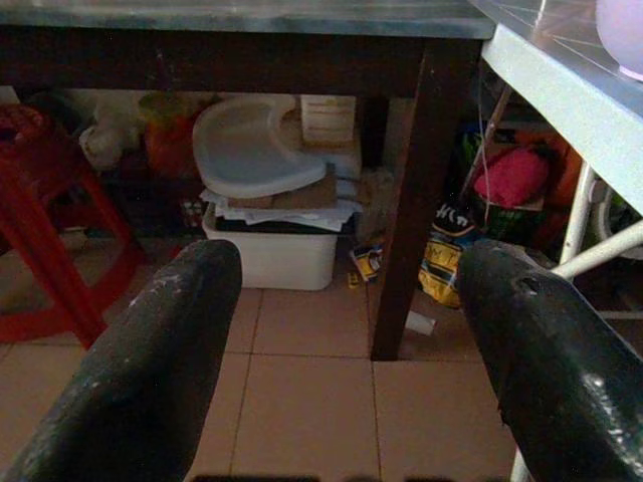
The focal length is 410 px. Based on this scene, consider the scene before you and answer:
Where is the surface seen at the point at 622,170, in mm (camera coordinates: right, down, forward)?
(188, -44, 256)

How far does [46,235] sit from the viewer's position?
2.466 feet

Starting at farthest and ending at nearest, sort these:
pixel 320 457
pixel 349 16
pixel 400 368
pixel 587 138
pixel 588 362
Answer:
1. pixel 400 368
2. pixel 320 457
3. pixel 349 16
4. pixel 587 138
5. pixel 588 362

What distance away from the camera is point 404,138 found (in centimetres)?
57.7

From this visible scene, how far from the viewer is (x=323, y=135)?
103.0cm

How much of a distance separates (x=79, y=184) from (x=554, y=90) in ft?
3.104

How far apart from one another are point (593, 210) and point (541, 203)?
30.5cm

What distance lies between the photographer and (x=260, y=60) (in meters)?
0.487

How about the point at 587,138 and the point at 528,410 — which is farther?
the point at 587,138

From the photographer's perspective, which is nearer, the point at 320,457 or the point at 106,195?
the point at 320,457

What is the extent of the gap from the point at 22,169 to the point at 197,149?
1.247ft

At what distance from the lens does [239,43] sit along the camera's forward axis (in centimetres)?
47.3

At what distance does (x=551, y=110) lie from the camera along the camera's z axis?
0.337 meters

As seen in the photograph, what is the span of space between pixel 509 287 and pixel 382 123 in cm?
112.1

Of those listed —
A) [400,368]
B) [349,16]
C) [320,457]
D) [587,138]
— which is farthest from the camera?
[400,368]

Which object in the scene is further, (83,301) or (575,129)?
(83,301)

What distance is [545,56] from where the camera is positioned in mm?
350

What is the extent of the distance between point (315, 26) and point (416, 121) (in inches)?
6.89

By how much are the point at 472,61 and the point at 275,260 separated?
0.627 meters

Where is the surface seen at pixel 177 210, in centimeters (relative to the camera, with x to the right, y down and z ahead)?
(-41.5, -8.2, 114.5)

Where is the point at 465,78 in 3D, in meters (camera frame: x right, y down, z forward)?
(0.170, -0.195, 0.492)

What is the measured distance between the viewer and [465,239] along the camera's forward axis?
0.893 metres

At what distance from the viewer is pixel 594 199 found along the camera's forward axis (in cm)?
60.1
